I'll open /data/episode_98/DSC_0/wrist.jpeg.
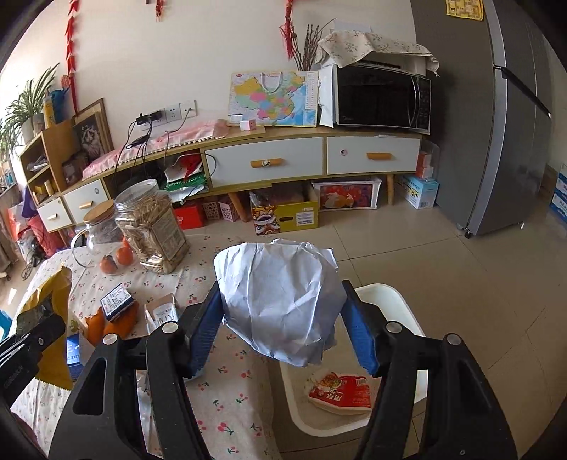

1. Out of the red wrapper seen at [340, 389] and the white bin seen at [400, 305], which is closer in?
white bin
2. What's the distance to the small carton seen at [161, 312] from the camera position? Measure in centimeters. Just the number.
24.4
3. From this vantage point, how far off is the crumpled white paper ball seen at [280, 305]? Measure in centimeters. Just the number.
8.9
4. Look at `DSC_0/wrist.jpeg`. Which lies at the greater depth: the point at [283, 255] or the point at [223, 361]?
point at [223, 361]
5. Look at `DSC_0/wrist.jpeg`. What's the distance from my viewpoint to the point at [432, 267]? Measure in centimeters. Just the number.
68.7
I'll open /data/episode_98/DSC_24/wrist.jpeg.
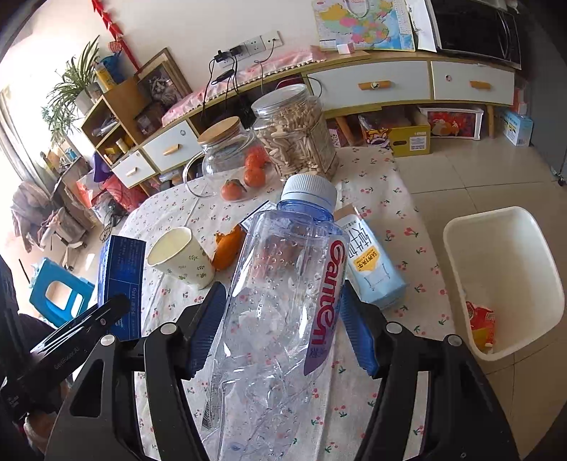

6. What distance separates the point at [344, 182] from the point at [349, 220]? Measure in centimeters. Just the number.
10.6
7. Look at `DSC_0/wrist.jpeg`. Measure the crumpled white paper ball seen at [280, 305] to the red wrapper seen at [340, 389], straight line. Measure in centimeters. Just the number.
46.6
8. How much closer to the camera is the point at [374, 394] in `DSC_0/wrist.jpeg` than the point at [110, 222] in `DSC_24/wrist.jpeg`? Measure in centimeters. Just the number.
120.0
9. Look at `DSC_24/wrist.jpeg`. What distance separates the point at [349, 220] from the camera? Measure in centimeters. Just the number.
23.9
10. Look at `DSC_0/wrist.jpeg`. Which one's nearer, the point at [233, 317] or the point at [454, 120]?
point at [233, 317]
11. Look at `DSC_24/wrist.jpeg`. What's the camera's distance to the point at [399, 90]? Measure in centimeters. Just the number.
61.6
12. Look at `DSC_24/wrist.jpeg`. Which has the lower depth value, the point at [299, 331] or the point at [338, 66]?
point at [299, 331]
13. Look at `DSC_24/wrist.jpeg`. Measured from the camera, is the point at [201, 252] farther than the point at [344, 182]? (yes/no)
no
